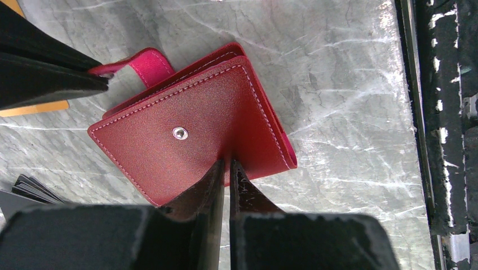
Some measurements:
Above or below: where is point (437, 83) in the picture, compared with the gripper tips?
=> Point (437, 83) appears above the gripper tips in the picture.
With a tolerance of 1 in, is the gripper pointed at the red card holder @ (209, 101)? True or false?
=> False.
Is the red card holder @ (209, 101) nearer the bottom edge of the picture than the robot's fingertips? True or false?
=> False.
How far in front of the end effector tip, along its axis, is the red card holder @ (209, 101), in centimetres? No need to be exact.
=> 1 cm in the pointing direction.
